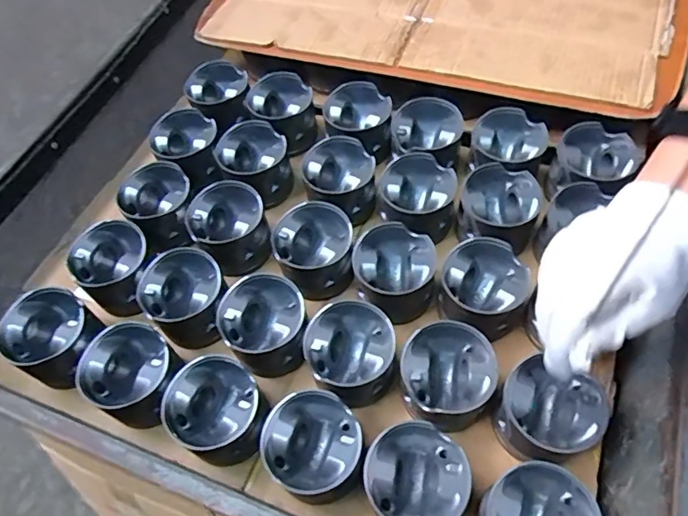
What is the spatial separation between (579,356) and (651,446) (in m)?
0.151

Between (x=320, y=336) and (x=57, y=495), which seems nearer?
(x=320, y=336)

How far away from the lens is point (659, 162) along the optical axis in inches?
14.30

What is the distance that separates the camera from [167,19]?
76.0cm

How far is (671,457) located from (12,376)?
637mm

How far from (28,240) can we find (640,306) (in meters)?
1.492

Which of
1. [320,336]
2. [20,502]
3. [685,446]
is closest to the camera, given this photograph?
[685,446]

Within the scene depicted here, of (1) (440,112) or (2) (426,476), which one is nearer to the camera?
(2) (426,476)

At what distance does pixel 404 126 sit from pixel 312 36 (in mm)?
211

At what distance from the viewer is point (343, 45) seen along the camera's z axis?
28.26 inches

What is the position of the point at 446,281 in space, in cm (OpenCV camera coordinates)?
(10.6, 2.5, 54.7)

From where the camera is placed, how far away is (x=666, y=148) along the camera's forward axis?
36.2 centimetres

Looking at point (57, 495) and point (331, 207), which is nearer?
point (331, 207)

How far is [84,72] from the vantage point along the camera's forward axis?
1869mm

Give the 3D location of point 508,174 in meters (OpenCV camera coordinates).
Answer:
(0.190, -0.096, 0.609)

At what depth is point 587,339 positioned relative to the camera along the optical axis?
1.121 ft

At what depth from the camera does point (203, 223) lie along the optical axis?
2.004 feet

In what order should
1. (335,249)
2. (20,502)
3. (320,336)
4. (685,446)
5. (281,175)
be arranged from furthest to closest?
(20,502) > (281,175) > (335,249) > (320,336) > (685,446)

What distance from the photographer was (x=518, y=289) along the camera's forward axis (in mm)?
526

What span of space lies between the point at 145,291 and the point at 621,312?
44.5 centimetres

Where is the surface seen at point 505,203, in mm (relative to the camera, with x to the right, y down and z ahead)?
(191, -64, 621)

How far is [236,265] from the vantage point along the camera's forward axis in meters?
0.626

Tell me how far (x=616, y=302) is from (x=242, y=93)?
54.4 centimetres
